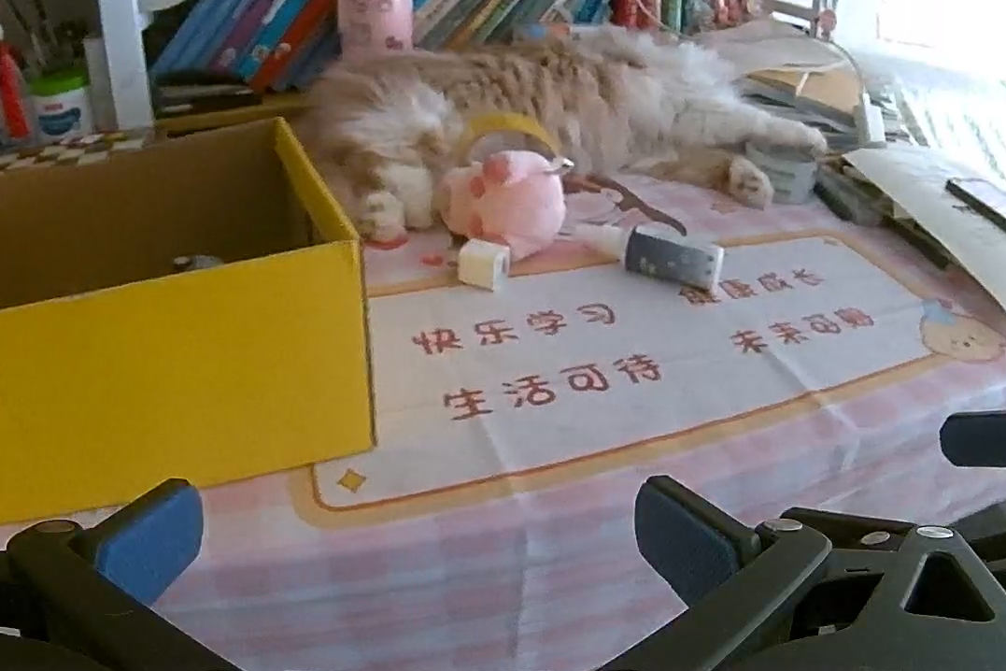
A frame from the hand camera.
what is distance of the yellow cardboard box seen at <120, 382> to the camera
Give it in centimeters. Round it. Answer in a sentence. From where the picture was taken, the yellow cardboard box seen at <120, 382> is about 28 cm away.
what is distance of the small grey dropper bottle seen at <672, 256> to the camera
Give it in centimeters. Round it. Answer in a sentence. From where the picture was taken, the small grey dropper bottle seen at <672, 256> is about 48 cm away.
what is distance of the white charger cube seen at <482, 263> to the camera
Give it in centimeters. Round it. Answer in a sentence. From where the picture was taken, the white charger cube seen at <482, 263> is about 48 cm away.
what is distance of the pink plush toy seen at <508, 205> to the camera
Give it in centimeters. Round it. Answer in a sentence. From where the picture was taken, the pink plush toy seen at <508, 205> is about 50 cm away.
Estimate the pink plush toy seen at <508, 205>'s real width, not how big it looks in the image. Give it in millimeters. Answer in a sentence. The real-world width of the pink plush toy seen at <508, 205> is close to 97 mm.
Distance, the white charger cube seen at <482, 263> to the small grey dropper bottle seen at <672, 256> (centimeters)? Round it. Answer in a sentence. The segment joining the white charger cube seen at <482, 263> and the small grey dropper bottle seen at <672, 256> has a length of 14 cm.
